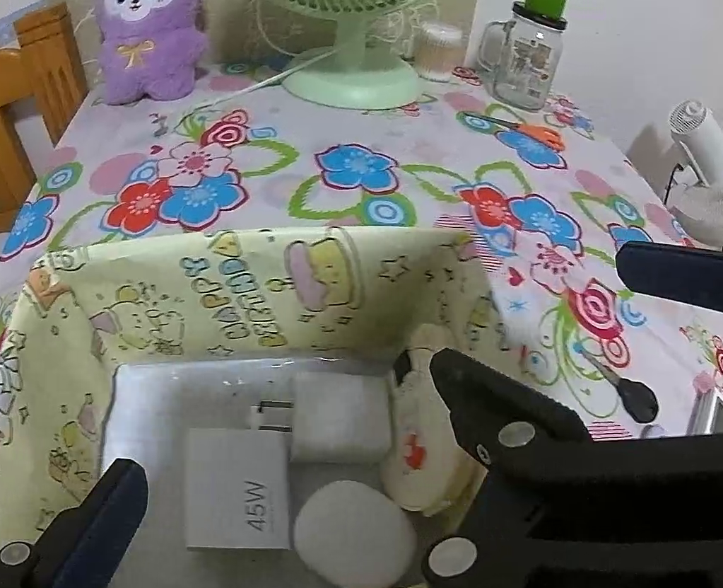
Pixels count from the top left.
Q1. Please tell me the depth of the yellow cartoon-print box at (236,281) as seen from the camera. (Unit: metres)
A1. 0.183 metres

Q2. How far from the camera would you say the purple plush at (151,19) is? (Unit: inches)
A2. 14.7 inches

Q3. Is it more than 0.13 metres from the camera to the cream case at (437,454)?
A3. yes

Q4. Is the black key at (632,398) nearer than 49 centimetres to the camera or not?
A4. yes

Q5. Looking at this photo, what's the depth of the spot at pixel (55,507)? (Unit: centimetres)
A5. 12.8 centimetres

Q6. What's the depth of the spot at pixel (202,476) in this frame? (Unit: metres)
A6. 0.166 metres

